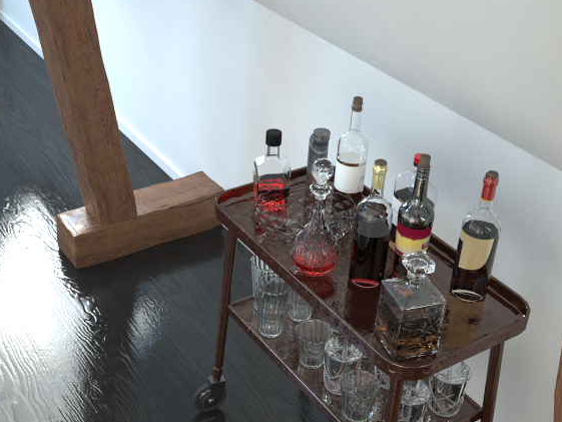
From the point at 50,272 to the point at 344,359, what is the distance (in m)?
1.39

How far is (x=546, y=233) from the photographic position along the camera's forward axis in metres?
2.10

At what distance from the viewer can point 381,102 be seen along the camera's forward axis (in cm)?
247

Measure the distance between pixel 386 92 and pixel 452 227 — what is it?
0.41 meters

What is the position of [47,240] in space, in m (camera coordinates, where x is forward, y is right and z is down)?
(3.32, -0.88, 0.11)

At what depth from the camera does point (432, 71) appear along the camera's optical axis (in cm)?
209

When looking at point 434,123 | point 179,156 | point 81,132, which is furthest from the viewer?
point 179,156

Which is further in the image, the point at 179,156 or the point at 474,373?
the point at 179,156

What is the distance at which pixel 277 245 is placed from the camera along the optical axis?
6.99ft

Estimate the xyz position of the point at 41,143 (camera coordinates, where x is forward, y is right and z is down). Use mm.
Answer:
(3953, -1080, -303)

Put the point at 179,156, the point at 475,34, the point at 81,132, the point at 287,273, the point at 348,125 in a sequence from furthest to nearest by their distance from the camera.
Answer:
1. the point at 179,156
2. the point at 81,132
3. the point at 348,125
4. the point at 287,273
5. the point at 475,34

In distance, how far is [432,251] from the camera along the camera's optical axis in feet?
7.04

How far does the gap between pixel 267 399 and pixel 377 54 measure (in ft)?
3.54

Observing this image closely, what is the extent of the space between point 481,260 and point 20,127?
275cm

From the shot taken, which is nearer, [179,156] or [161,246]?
[161,246]

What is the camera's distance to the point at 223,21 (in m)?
3.06

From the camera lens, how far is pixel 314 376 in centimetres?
220

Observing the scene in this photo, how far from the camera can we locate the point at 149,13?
11.6 ft

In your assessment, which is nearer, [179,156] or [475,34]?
[475,34]

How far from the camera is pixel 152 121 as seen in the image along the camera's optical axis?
379 centimetres

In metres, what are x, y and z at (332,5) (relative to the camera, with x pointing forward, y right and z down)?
(2.24, 0.13, -0.51)

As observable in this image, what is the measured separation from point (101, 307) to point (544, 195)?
1.57m

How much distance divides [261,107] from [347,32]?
0.71m
